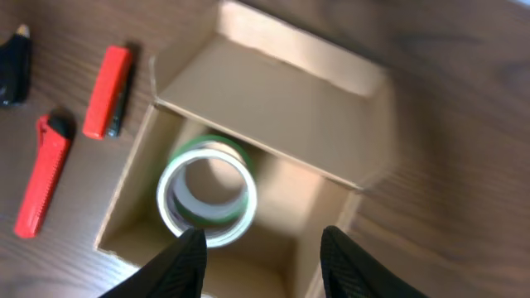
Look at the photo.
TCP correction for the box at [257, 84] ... Left 0.7 cm, then up 1.6 cm.
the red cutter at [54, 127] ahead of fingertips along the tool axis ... 21.4 cm.
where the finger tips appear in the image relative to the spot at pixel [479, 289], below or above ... Above.
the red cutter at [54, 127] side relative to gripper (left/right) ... Left.
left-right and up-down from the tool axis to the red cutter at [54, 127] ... Left 24.0 cm, then down 3.4 cm.
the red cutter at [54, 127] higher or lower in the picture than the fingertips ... Higher.
